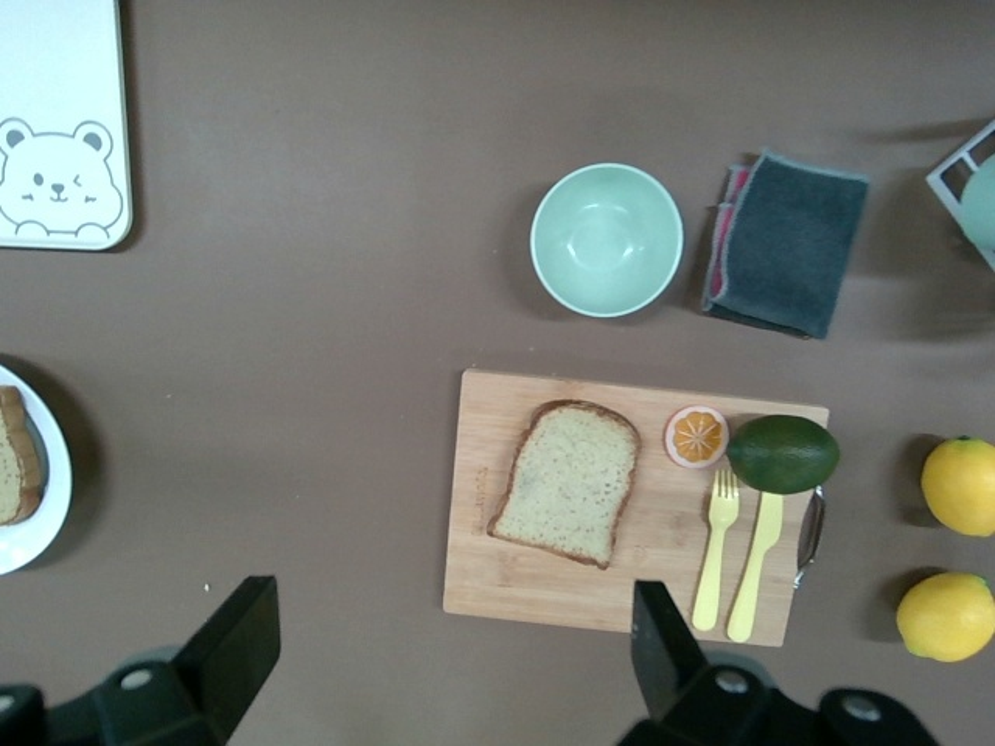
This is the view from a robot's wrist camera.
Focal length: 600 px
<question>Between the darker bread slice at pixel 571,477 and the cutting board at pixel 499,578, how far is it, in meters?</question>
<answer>Roughly 0.13 m.</answer>
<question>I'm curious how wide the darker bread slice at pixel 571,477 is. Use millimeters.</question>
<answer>Roughly 108 mm.</answer>
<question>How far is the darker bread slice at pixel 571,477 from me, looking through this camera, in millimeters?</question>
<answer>Roughly 529 mm.</answer>
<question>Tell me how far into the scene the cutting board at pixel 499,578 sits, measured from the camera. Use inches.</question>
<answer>Roughly 23 in.</answer>
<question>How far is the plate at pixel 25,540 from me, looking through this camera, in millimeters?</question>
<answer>Roughly 573 mm.</answer>
